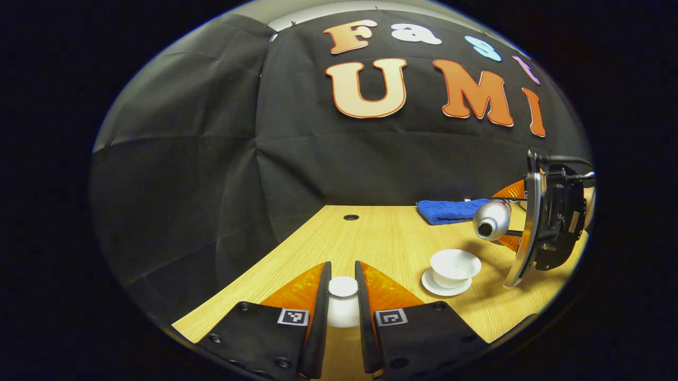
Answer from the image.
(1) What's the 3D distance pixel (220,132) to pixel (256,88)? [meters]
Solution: Straight line: 0.320m.
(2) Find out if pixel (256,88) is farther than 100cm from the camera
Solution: no
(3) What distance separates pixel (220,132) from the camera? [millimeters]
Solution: 427mm, roughly.
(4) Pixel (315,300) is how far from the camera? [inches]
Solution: It's roughly 3.3in from the lens.
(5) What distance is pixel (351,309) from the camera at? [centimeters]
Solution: Somewhere near 8.3cm.
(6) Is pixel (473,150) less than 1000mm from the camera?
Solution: yes
